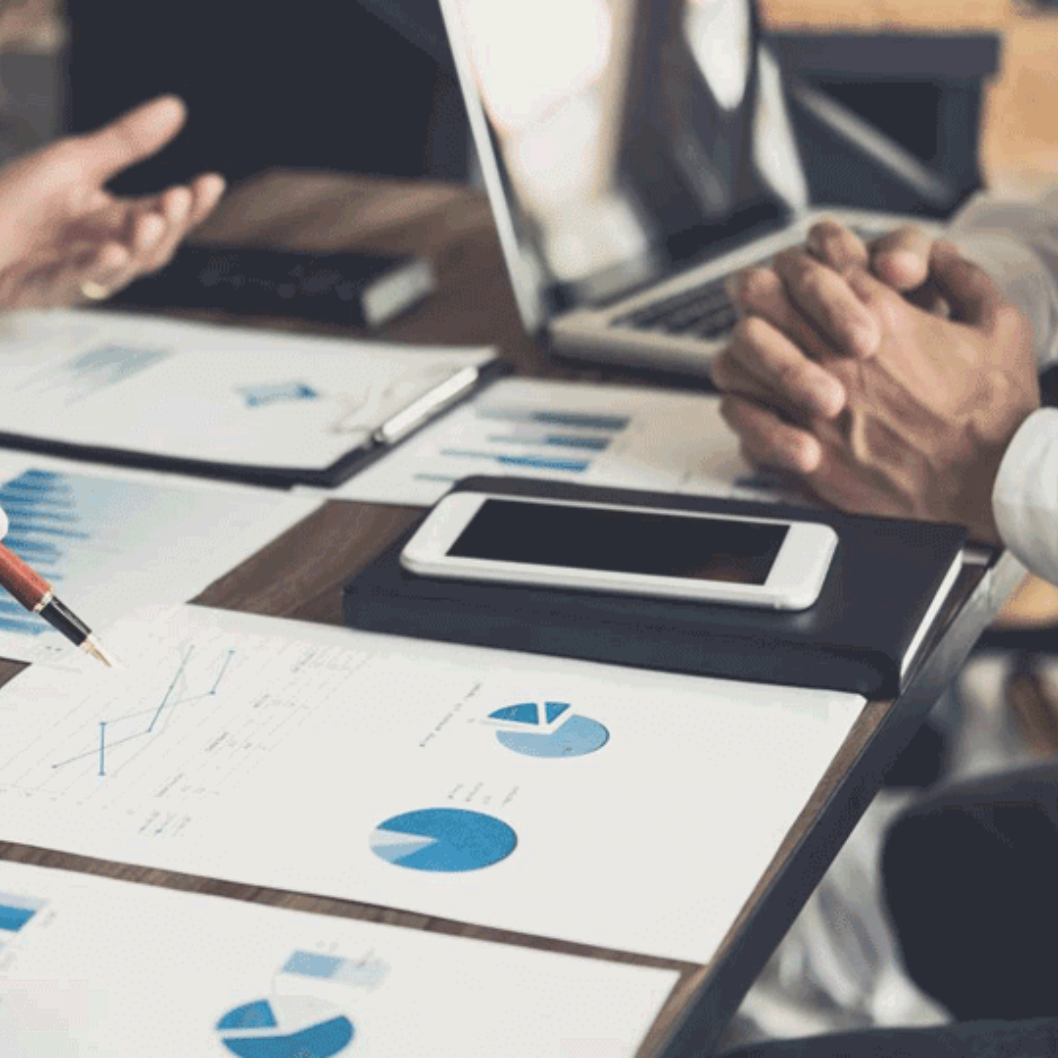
Operator: How long is the smartphone at (x=622, y=551)? Use inches.
Robot: Approx. 5.2in.
